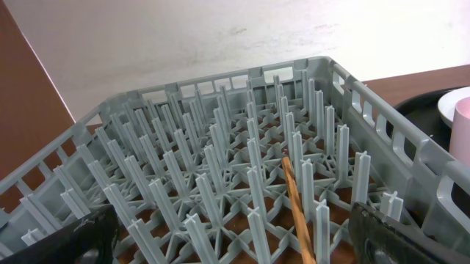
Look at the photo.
required lateral move for the pink cup: Right
